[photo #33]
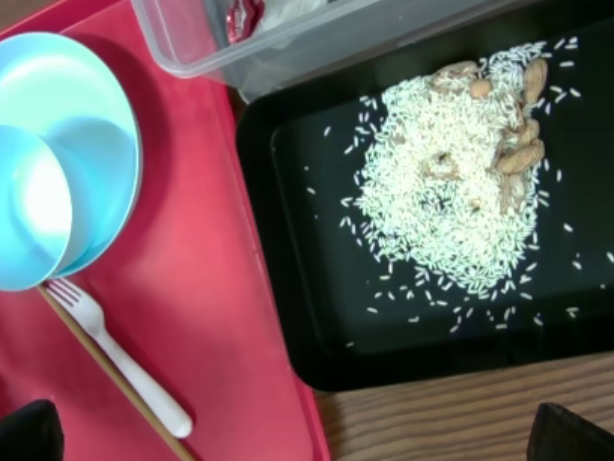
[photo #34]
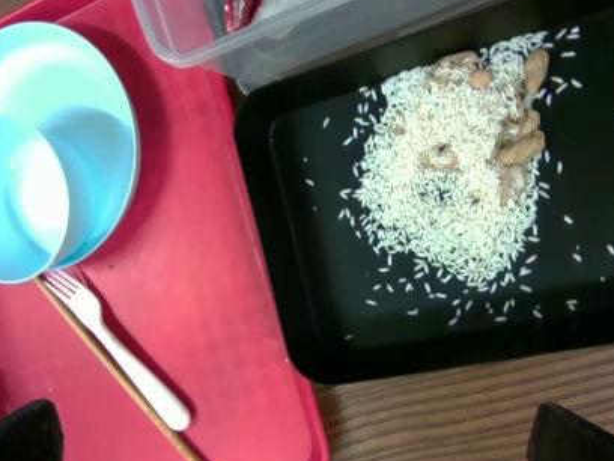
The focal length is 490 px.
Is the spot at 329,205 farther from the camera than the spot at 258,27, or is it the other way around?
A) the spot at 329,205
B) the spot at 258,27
A)
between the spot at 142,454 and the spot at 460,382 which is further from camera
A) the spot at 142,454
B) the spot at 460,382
A)
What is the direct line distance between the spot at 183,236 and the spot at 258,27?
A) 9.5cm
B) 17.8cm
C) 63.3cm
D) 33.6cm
B)
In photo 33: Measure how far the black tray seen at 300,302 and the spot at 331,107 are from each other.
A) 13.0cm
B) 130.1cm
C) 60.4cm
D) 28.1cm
A)
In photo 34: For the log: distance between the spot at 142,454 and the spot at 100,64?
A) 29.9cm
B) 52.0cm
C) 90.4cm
A)
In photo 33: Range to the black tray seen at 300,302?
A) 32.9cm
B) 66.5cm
A)
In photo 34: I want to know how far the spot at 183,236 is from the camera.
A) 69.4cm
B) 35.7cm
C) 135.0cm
B)
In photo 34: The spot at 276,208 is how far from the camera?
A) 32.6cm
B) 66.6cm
A)
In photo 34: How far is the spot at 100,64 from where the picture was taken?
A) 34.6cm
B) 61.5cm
A)
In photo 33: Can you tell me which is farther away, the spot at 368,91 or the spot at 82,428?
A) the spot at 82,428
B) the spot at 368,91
A)
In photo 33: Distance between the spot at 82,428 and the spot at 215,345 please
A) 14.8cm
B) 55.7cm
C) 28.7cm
A)
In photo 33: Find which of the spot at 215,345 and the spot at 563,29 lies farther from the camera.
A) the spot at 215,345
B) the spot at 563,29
A)
